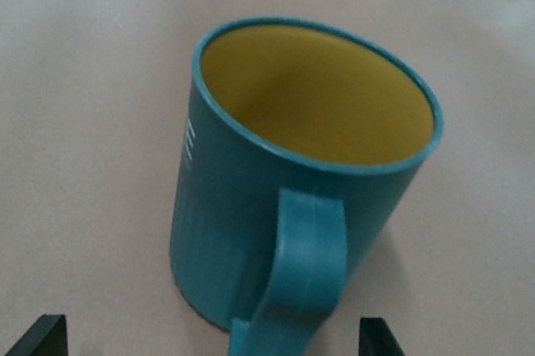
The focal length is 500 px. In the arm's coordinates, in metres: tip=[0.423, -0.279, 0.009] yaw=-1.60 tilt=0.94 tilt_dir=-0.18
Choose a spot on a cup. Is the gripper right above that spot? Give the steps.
Cup: at (282, 184)
Spot straight below the gripper: (207, 354)
Gap right in the picture ≈ 0.009 m
Gap up in the picture ≈ 0.007 m
Picture right, in the arm's axes = (cos(yaw), sin(yaw)) = (cos(-1.60), sin(-1.60)) = (-0.029, -1.000)
Picture up, in the arm's axes = (-sin(yaw), cos(yaw)) = (1.000, -0.029)
Move = gap right × picture right + gap up × picture up = 0.009 × (-0.029, -1.000) + 0.007 × (1.000, -0.029) = (0.007, -0.009) m
Goal = tip + move = (0.423, -0.279) + (0.007, -0.009) = (0.430, -0.288) m
Length of the move = √(0.007² + (-0.009)²) = 0.011 m
Lined up (within 0.02 m)? 0.011 < 0.02, so yes
